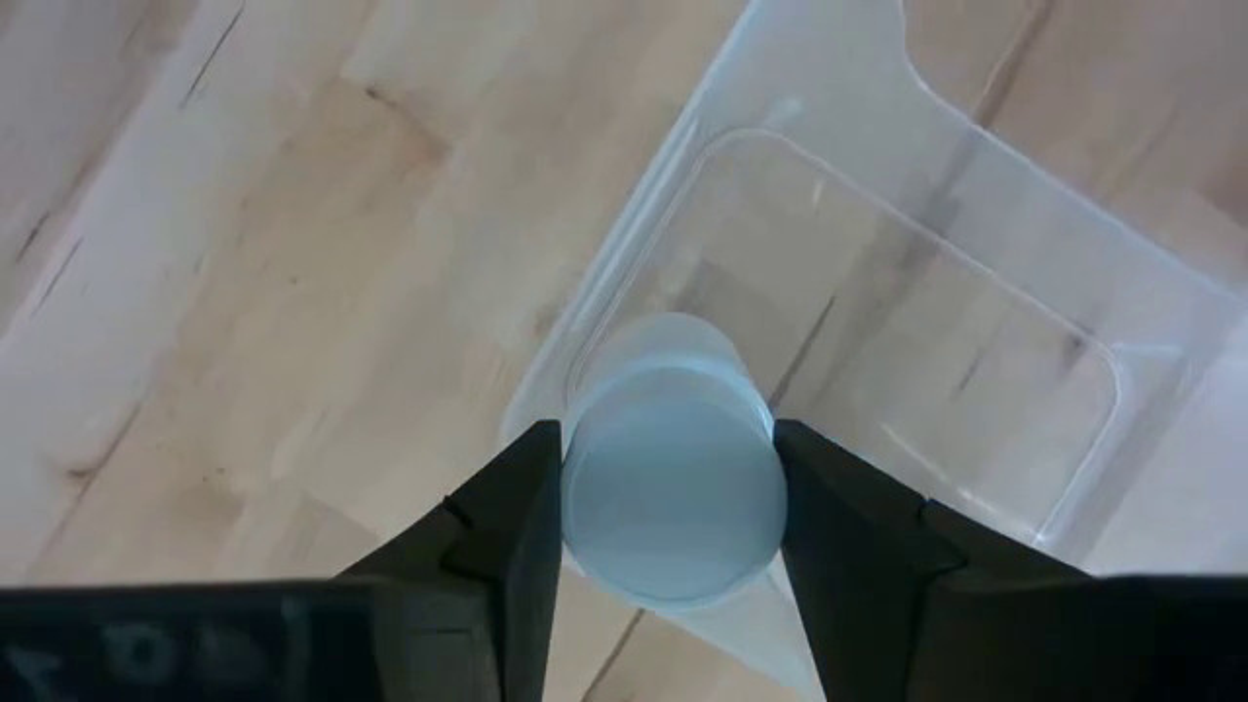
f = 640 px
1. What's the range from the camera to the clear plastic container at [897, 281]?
21.6 cm.
